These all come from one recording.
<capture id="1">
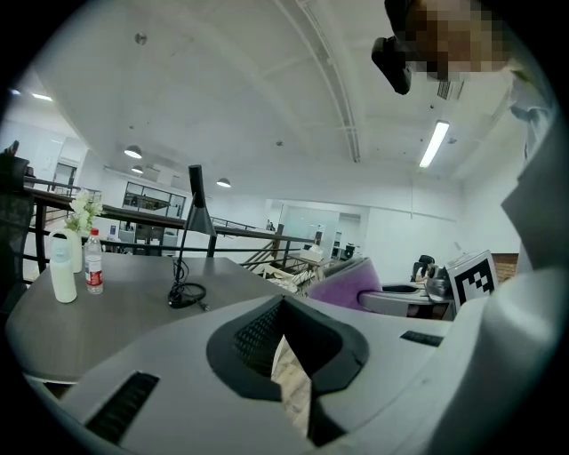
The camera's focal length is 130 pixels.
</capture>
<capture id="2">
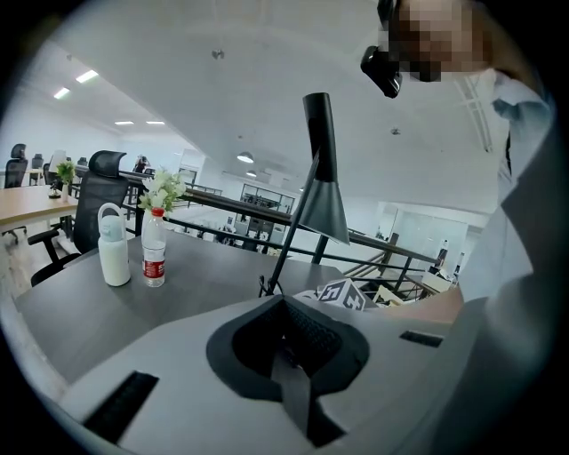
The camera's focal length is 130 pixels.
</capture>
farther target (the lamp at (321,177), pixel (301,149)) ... pixel (301,149)
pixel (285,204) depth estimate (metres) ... 7.1
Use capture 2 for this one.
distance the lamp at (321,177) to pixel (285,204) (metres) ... 6.9
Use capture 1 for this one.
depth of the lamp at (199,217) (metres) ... 0.4
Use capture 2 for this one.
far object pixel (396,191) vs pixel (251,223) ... pixel (251,223)
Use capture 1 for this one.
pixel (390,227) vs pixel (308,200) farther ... pixel (308,200)
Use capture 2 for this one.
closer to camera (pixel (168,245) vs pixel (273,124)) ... pixel (168,245)
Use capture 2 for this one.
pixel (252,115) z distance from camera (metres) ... 2.8
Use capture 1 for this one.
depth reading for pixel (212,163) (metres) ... 4.6
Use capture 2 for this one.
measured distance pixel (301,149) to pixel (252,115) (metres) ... 2.0
